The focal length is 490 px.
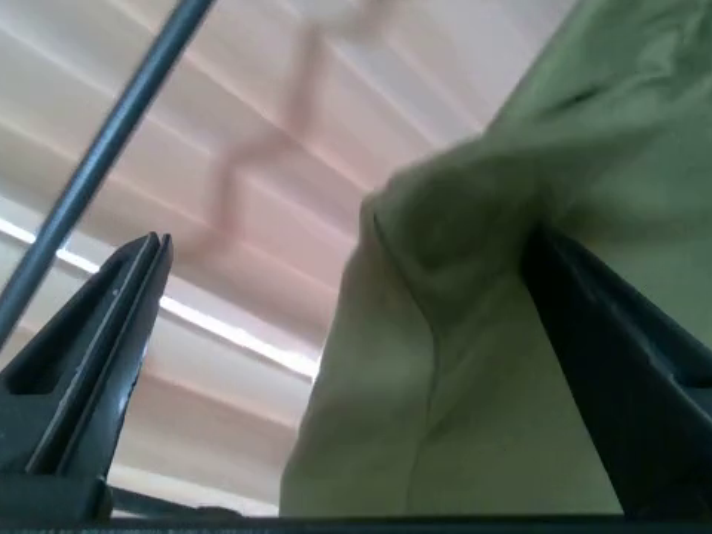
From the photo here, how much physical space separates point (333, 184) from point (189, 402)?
375mm

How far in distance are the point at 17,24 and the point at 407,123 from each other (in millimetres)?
463

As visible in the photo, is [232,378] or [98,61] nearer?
[98,61]

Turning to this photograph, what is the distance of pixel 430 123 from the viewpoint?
2.267 ft

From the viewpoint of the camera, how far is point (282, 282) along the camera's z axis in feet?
2.199

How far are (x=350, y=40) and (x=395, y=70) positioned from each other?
0.075m

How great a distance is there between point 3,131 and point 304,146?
1.097 ft

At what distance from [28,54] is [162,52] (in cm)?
20.4

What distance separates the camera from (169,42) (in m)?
0.344

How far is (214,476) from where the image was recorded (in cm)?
69.2

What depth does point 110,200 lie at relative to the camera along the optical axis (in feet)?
1.704

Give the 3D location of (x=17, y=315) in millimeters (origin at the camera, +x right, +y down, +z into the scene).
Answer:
(-272, 39, 358)

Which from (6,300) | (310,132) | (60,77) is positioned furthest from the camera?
(310,132)

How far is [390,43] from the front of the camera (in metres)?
0.624

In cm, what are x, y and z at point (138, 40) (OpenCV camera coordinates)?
(-23.0, -23.9, 48.4)

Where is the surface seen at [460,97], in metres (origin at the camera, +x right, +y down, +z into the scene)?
(0.144, -0.241, 0.699)

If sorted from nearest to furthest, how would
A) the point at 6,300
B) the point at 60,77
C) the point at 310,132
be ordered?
the point at 6,300
the point at 60,77
the point at 310,132

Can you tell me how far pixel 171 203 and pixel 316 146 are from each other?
0.656 ft

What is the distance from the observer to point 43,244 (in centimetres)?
34.9

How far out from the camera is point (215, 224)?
599 millimetres

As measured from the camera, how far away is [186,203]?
569mm
